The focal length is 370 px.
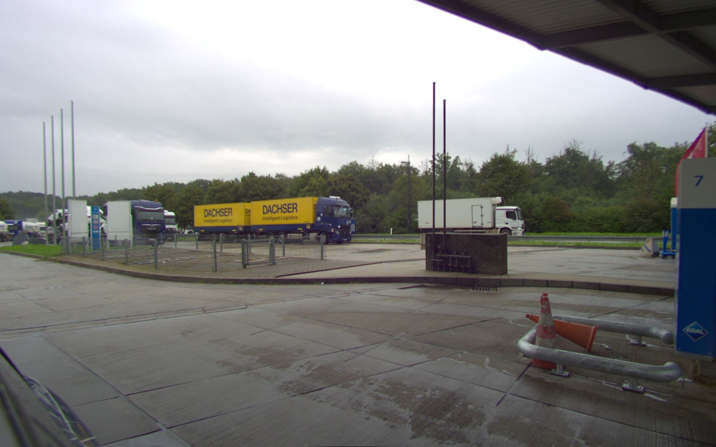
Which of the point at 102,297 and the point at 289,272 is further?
the point at 289,272

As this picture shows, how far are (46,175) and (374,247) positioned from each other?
27.1 m

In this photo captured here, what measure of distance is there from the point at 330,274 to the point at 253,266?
342 centimetres

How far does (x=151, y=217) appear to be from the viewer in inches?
1180

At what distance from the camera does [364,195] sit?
55.4m

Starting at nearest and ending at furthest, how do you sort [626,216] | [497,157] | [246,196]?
[626,216] → [497,157] → [246,196]

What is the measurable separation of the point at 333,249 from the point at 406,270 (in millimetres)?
14255

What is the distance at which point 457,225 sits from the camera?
37019 mm

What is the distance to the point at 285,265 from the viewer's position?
12.6 m

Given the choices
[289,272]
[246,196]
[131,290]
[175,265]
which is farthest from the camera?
[246,196]

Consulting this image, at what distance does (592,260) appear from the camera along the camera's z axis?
14959 mm

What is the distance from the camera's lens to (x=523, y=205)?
40.6 m

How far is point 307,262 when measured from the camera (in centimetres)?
1332

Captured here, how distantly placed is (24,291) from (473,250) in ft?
37.6

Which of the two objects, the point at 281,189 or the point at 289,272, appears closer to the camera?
the point at 289,272

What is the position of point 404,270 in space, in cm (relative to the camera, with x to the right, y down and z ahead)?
(154, 141, 1112)

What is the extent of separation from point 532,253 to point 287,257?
12.4 meters

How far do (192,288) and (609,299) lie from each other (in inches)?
365

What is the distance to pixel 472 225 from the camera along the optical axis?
1428 inches

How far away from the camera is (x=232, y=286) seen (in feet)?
31.4

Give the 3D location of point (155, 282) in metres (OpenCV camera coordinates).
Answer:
(-5.66, 1.69, 10.71)

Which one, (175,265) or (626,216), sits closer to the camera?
(175,265)

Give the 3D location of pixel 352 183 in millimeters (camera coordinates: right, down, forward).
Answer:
(69, -5487, 54668)
